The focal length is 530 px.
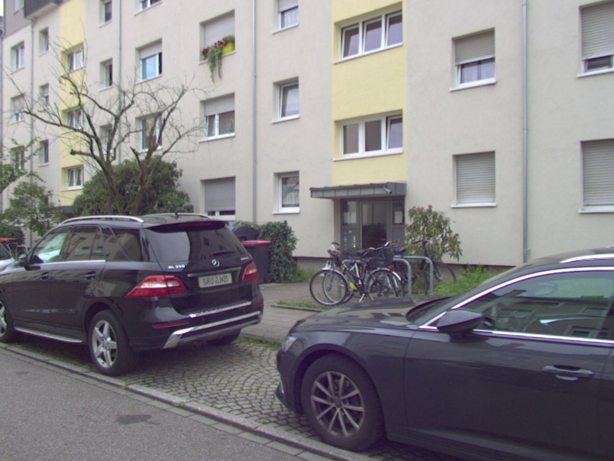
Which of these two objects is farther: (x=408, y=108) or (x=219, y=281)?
(x=408, y=108)

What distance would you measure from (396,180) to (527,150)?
3.17 m

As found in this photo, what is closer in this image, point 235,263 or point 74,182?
point 235,263

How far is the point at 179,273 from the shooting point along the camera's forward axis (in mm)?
5677

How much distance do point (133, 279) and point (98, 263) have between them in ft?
2.39

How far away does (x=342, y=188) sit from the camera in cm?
1375

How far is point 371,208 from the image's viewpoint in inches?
660

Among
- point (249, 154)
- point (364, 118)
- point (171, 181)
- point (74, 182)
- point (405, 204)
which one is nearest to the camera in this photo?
point (364, 118)

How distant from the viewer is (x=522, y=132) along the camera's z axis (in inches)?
472

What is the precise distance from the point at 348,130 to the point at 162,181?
19.9ft

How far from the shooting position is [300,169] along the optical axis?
51.4ft

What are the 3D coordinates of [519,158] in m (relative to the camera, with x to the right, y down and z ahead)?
(4.66, -1.55, 12.04)

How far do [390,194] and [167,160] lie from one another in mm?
10074

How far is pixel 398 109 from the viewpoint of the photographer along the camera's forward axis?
1379 centimetres

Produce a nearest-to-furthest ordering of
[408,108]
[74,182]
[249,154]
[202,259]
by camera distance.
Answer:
[202,259], [408,108], [249,154], [74,182]

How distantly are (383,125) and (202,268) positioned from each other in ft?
31.6

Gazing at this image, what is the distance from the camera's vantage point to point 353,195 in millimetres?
13399

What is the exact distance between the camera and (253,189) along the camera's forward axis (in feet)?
54.5

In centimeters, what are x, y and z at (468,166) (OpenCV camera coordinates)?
(383, -148, 1295)

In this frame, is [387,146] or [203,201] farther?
[203,201]

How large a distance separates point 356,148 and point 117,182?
7.45m

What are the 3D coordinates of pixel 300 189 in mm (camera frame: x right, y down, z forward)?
(-204, -1171, 15638)

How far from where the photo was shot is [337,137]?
15128mm
